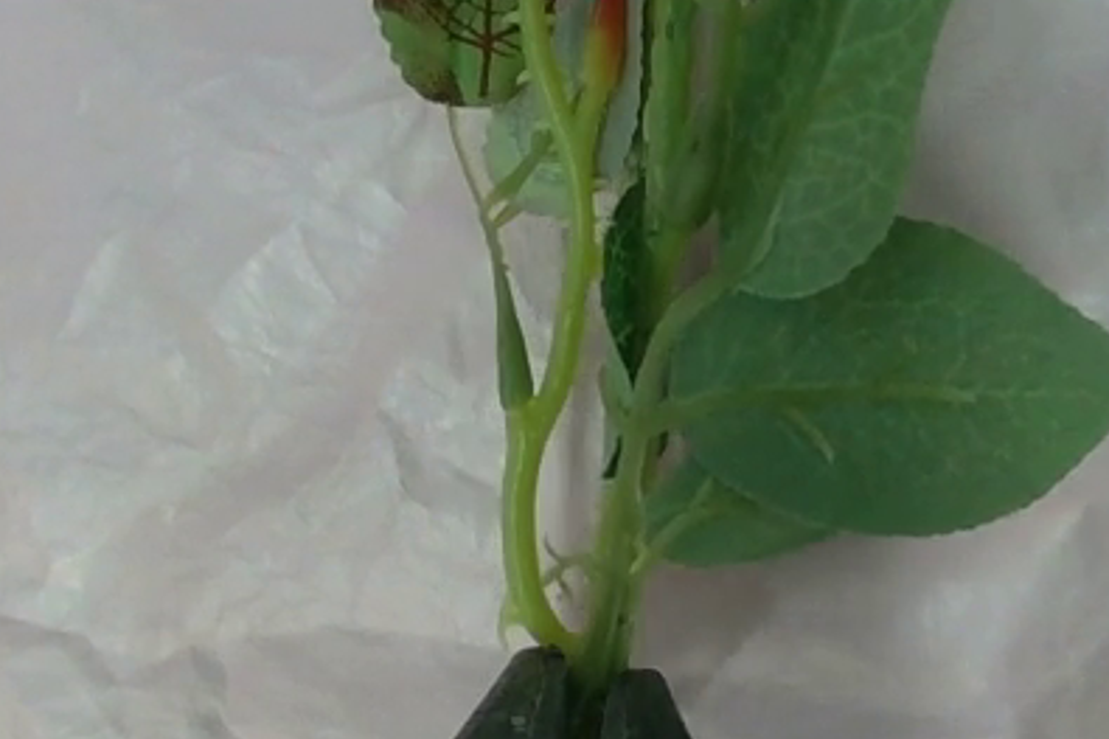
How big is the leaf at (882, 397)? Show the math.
Real size ≈ 3.8 cm
Edges: (715, 473), (1076, 311)
Apparent size = √((1076 − 715)² + (473 − 311)²) = 396 px
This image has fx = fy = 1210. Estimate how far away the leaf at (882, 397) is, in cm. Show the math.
Depth = focal length × real size ÷ apparent size = 1210 × 3.8 ÷ 396 = 11.6 cm
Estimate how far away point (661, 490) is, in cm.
13.3
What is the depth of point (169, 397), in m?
0.163
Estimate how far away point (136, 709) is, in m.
0.175
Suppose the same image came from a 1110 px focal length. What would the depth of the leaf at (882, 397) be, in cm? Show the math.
Depth = focal length × real size ÷ apparent size = 1110 × 3.8 ÷ 396 = 10.7 cm
